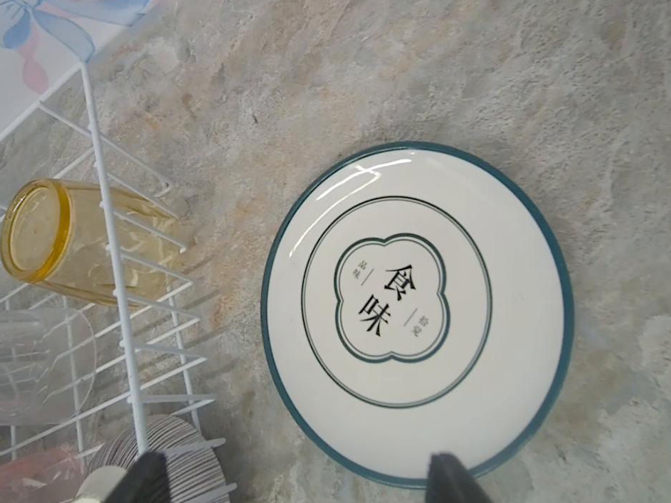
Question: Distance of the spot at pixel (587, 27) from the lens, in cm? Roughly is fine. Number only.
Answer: 28

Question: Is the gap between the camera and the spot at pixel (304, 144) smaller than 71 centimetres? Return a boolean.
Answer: True

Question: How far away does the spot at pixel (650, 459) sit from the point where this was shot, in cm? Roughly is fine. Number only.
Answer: 24

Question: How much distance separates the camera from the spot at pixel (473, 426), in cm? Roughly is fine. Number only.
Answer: 27

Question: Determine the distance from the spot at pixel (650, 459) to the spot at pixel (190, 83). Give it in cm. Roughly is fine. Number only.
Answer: 39

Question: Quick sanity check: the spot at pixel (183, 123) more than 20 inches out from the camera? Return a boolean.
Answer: False

